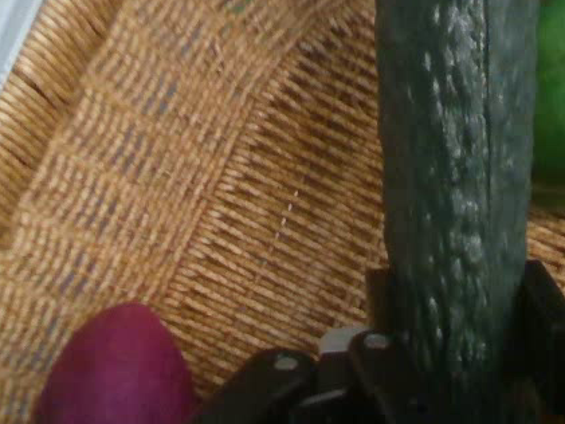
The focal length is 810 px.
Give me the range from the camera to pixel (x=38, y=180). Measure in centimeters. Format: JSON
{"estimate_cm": 24.5}
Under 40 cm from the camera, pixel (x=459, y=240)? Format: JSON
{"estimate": true}
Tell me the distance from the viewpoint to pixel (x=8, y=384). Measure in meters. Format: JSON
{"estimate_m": 0.248}
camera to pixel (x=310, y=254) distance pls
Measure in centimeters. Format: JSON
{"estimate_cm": 27.3}
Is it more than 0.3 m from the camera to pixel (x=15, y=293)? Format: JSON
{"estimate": false}
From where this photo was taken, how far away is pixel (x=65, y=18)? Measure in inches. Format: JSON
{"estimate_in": 9.4}
